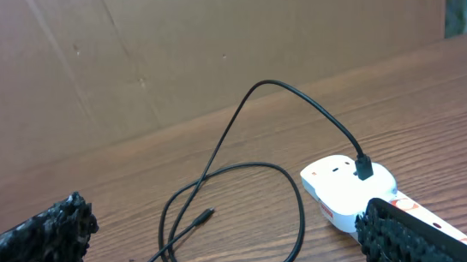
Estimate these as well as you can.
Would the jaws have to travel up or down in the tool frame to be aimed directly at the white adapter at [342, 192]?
down
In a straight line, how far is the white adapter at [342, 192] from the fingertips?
20.3 cm
